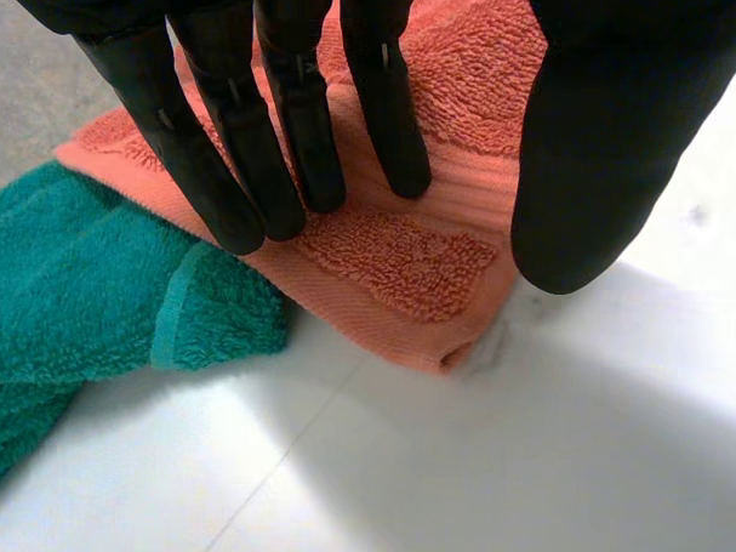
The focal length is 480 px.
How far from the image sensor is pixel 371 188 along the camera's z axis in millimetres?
146

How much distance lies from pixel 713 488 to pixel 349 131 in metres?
0.13

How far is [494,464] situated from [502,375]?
2.0 centimetres

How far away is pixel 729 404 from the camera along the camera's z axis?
0.09 metres

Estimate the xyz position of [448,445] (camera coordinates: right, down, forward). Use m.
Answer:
(0.018, 0.038, 0.106)

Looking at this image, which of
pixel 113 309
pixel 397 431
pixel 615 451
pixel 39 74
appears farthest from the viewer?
pixel 39 74

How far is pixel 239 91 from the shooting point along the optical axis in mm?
109

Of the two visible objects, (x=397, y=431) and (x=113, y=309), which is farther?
(x=113, y=309)

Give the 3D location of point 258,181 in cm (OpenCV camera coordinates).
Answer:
(-2.7, -2.3, 11.8)

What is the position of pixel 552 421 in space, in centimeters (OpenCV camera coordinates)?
(3.9, 3.1, 9.9)

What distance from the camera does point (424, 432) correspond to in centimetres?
11.1

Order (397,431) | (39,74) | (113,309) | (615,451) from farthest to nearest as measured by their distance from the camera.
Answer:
(39,74) → (113,309) → (397,431) → (615,451)

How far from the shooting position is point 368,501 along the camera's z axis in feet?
0.35

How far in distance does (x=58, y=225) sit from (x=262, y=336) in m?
0.13

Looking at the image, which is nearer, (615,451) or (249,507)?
(615,451)

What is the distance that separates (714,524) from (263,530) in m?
0.09

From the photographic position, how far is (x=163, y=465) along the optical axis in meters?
0.14

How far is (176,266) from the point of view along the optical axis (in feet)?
0.50

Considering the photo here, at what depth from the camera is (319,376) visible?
0.13 meters

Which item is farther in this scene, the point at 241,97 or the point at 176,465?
the point at 176,465

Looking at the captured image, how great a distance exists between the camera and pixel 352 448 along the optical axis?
11.7 cm

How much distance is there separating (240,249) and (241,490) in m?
0.06

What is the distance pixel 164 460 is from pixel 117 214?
10.1 cm
